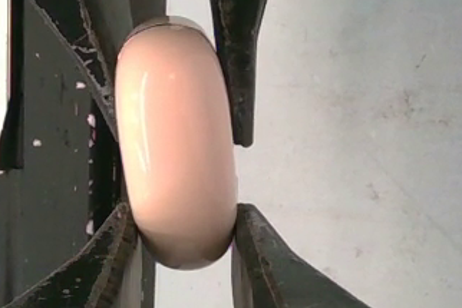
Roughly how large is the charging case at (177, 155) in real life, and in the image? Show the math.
True size: about 5.2 cm
Edges: (158, 17), (194, 268)
Apparent size = sqrt((194 - 158)^2 + (268 - 17)^2) = 254 px
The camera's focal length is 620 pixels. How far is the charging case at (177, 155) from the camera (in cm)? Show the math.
Depth = focal length * true size / apparent size = 620 * 5.2 / 254 = 12.7 cm
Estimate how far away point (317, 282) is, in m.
0.095
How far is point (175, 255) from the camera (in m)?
0.126
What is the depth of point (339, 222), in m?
0.267
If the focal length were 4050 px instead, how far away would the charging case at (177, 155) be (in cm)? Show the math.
Depth = focal length * true size / apparent size = 4050 * 5.2 / 254 = 82.9 cm
